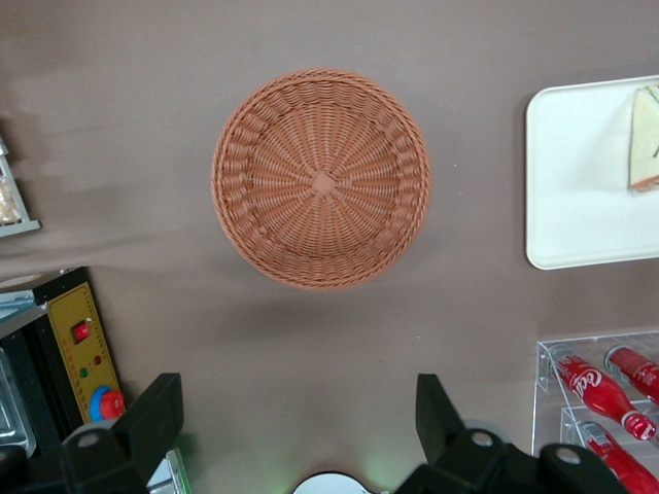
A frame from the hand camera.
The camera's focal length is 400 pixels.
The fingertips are 449 mm off the table.
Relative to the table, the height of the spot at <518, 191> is 0 mm.
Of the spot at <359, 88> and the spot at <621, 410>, the spot at <621, 410> is higher.
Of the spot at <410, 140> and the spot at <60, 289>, the spot at <60, 289> is higher.
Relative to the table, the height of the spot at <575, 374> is 80 mm.
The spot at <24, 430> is 151 mm above the table.
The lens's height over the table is 597 mm.
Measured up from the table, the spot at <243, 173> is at 16 mm.
